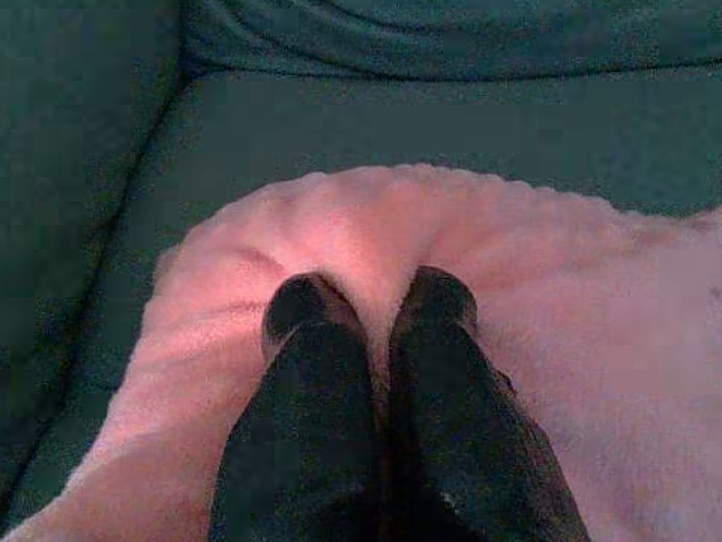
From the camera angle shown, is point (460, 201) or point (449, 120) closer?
point (460, 201)

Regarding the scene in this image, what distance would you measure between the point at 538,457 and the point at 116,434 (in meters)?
0.069

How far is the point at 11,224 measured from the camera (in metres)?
0.228

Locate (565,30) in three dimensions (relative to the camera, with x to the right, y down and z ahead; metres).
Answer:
(0.131, -0.155, 0.399)

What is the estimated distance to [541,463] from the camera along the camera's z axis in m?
0.062

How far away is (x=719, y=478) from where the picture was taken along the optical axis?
9.0 cm

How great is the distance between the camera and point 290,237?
0.113m

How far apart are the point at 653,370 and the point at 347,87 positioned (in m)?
0.336

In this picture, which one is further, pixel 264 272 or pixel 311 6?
pixel 311 6

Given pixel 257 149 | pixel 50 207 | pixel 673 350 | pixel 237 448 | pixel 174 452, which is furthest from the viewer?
pixel 257 149

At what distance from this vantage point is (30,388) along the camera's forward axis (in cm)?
22.7

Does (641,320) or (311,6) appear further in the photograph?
(311,6)

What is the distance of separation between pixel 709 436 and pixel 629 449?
0.015 m

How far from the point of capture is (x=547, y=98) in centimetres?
39.5

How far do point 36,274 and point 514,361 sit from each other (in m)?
0.209

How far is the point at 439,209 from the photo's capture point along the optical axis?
114 millimetres

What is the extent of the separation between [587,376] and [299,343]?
54 millimetres

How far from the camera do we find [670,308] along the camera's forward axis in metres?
0.119

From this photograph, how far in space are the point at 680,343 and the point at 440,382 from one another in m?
0.067

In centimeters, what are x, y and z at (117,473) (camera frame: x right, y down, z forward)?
(-3.2, 2.7, 7.9)

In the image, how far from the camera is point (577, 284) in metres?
0.120

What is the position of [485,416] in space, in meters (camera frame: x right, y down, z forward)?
(0.013, 0.015, 0.062)

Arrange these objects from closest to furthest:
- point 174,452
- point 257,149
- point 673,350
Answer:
point 174,452 → point 673,350 → point 257,149
